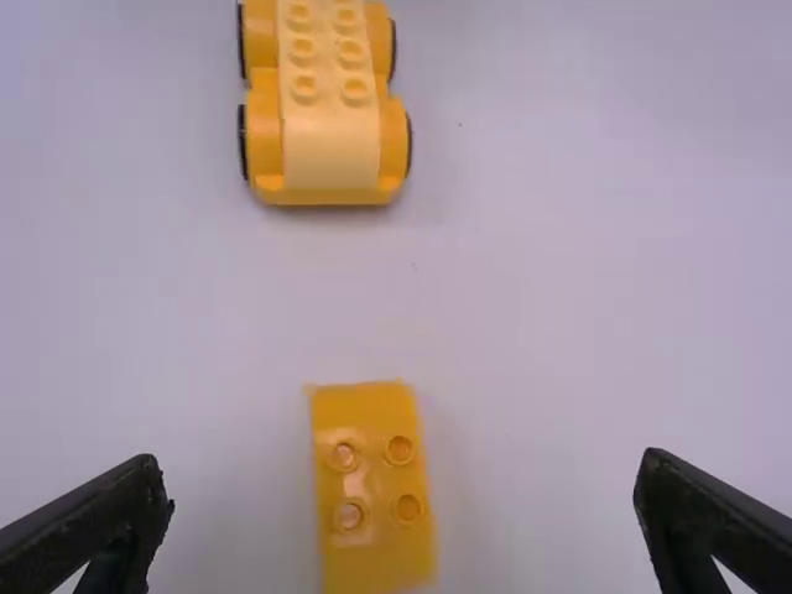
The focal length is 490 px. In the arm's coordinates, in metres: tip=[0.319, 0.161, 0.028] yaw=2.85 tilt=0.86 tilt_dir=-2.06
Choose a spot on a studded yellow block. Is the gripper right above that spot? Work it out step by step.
Studded yellow block: at (374, 490)
Spot straight below the gripper: (368, 485)
Gap right in the picture ≈ 0.002 m
Gap up in the picture ≈ -0.002 m
Picture right, in the arm's axes = (cos(yaw), sin(yaw)) = (cos(2.85), sin(2.85)) = (-0.958, 0.287)
Picture up, in the arm's axes = (-sin(yaw), cos(yaw)) = (-0.287, -0.958)
Move = gap right * picture right + gap up * picture up = 0.002 * (-0.958, 0.287) + (-0.002) * (-0.287, -0.958) = (-0.001, 0.002) m
Target = tip + move = (0.319, 0.161) + (-0.001, 0.002) = (0.318, 0.163) m
Length of the move = sqrt((-0.001)^2 + 0.002^2) = 0.002 m
Lined up (within 0.02 m)? 0.002 < 0.02, so yes
